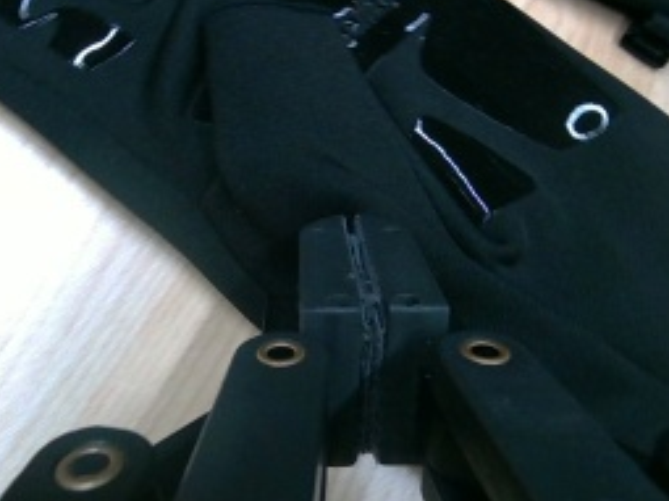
Input: In the actual world, the surface at (226, 187) is how far from the surface at (177, 331)? Reply in plain English.
Output: 3.1 cm
Input: Q: distance between the surface at (358, 14) and the surface at (153, 295)? Reply in plain English.
Output: I'd say 8.4 cm.
Input: Please tell me the depth of the surface at (405, 263) as seen from the camera. Reply in plain English.
Output: Around 9.8 cm.
Input: which is deeper the surface at (358, 14) or the surface at (153, 295)
Reply in plain English.
Output: I'd go with the surface at (358, 14).
Input: Range to the surface at (177, 331)? Reply in plain English.
Output: The camera is 11.2 cm from the surface at (177, 331).
